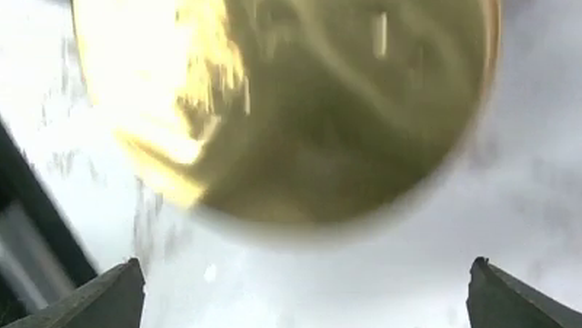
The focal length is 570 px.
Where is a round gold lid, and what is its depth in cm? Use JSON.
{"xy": [287, 8], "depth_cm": 10.1}
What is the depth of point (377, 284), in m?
0.21
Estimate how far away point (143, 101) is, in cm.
11.8
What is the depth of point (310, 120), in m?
0.11
